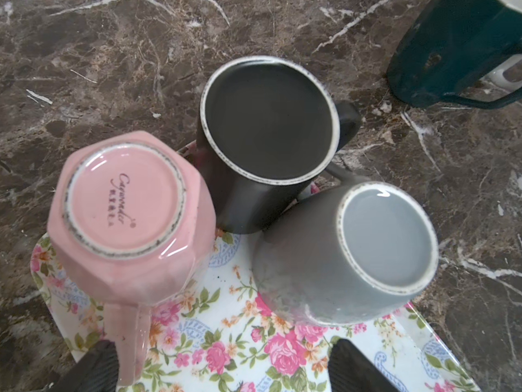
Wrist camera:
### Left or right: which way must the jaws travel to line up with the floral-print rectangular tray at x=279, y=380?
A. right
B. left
A

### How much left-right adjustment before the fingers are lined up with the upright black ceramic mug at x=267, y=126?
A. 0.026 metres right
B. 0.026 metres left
A

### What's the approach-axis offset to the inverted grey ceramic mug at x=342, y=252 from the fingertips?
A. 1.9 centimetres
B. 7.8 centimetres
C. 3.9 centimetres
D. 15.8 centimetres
C

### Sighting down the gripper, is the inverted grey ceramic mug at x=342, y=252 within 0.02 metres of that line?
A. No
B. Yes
A

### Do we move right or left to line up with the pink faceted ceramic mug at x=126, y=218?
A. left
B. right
A

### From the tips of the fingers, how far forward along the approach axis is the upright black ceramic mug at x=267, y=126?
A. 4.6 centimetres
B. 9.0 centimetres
B

